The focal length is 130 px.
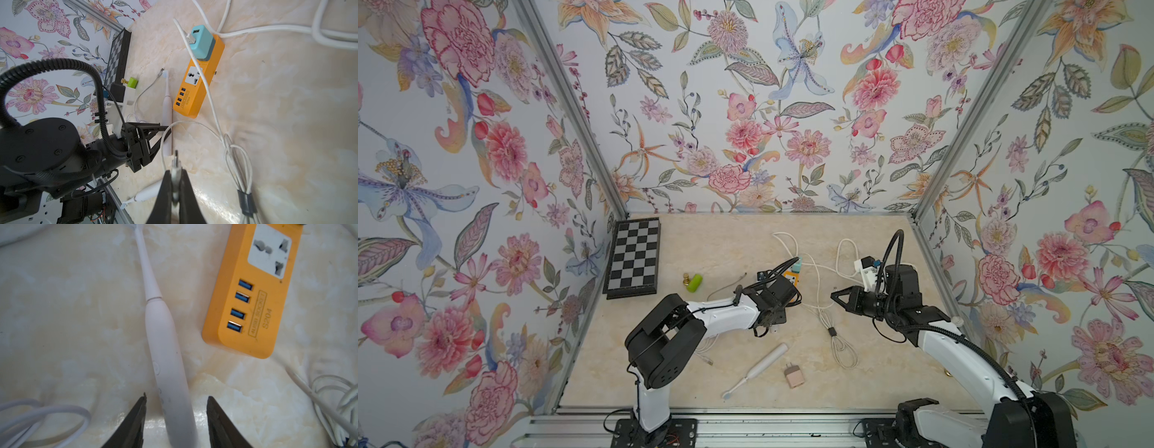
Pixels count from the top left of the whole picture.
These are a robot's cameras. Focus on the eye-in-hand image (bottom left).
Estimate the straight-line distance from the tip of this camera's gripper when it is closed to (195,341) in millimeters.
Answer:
52

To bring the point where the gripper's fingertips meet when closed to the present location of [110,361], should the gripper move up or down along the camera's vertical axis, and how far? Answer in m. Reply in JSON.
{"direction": "up", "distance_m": 0.028}

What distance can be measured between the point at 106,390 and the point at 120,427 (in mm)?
48

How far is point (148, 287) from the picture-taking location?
0.088 metres

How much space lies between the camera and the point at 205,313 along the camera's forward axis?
12.0 centimetres

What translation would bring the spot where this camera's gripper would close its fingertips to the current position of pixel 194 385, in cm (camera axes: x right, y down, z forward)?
(1.6, -0.5, 2.2)

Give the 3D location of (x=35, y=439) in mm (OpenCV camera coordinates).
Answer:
(-109, 77, 96)

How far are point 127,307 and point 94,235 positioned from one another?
0.202 ft

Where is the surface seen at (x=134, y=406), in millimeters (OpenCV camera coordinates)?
(-28, 45, 83)

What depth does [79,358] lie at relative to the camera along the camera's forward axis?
10.2 cm

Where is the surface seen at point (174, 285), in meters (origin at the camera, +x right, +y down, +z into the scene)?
(-0.003, -0.041, 0.115)

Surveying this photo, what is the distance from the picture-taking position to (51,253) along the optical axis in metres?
0.099

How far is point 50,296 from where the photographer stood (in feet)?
0.325

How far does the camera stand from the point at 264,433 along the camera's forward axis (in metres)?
0.129

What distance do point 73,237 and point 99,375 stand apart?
0.108 m

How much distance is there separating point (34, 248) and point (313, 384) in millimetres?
292

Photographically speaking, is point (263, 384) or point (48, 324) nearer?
point (48, 324)

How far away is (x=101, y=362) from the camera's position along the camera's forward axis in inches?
4.12

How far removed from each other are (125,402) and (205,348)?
83mm

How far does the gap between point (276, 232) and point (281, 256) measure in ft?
0.059

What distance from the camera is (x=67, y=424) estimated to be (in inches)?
3.93

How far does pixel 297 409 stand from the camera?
0.447ft

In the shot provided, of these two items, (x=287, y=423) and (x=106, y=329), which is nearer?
(x=106, y=329)

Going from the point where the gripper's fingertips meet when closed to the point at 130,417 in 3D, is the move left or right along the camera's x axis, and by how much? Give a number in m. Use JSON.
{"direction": "left", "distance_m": 0.028}
